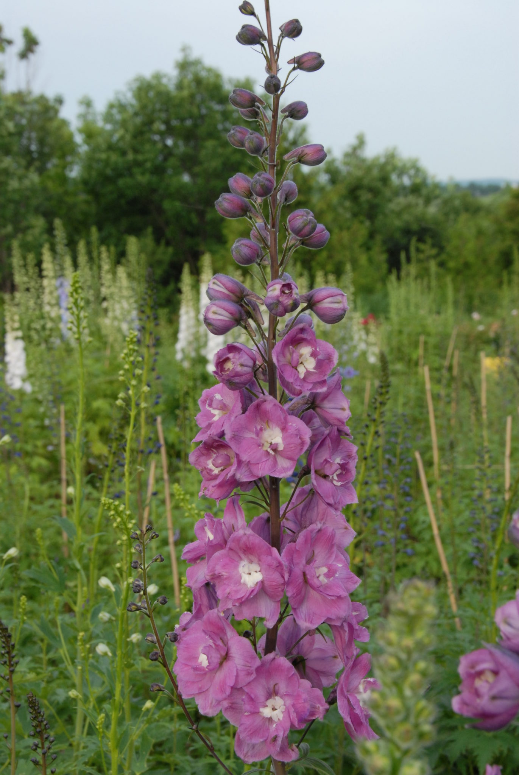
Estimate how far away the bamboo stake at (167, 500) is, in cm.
142.8
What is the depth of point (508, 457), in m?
1.594
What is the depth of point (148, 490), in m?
1.410
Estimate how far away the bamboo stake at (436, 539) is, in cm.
152.1
